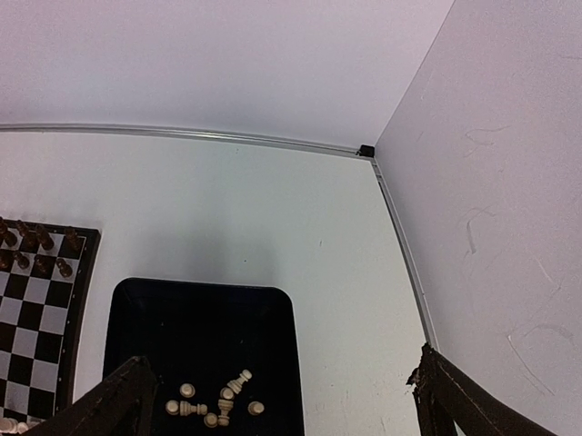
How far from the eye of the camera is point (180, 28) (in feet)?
1.297

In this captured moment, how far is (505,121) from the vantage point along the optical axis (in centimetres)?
31.4

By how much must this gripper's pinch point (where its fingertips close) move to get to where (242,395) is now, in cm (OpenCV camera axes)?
(-4.4, 13.4, 19.7)

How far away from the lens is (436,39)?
430 millimetres

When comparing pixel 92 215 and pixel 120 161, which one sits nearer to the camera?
pixel 92 215

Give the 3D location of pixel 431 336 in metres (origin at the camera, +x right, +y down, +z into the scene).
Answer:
(0.216, 0.174, 0.404)

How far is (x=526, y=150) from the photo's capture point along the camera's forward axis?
0.285 metres

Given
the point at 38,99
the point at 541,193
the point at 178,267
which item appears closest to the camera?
the point at 541,193

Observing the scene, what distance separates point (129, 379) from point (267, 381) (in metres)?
0.262

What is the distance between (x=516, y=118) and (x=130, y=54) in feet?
1.842

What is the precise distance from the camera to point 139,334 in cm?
30.2

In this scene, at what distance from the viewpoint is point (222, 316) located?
338 millimetres

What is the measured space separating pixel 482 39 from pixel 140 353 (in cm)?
59.7

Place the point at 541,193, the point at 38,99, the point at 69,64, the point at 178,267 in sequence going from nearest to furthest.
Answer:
the point at 541,193 < the point at 178,267 < the point at 69,64 < the point at 38,99

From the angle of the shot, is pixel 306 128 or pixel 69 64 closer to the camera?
pixel 69 64

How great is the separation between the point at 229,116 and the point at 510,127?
17.85 inches

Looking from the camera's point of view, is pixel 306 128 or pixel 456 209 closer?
pixel 456 209

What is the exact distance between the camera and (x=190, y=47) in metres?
0.425

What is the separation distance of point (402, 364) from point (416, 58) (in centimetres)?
49.0

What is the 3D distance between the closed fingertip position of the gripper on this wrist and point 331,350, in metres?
0.283

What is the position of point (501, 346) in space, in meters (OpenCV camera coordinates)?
(0.261, 0.155, 0.292)

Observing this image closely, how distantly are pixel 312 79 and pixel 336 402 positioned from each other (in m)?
0.486

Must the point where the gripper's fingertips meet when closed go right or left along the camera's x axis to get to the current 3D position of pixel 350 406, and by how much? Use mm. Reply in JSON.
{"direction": "right", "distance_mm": 77}

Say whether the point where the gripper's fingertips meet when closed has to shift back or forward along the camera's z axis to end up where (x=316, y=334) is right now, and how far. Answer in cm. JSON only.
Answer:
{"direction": "forward", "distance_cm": 26.4}

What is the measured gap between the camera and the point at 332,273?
416 mm

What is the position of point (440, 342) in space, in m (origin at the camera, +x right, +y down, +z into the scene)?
(0.227, 0.182, 0.392)

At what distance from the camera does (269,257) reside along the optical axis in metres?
0.408
